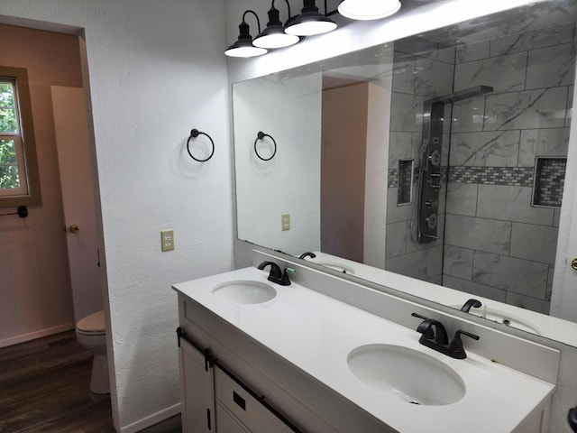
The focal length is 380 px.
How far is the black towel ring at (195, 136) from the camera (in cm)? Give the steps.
Endpoints: (197, 128), (197, 162)
Physical size ≈ 18.9 cm
Size in pixels = 162 - 128 = 34 px
Depth = focal length × physical size / size in pixels = 380 × 18.9 / 34 = 211.2 cm
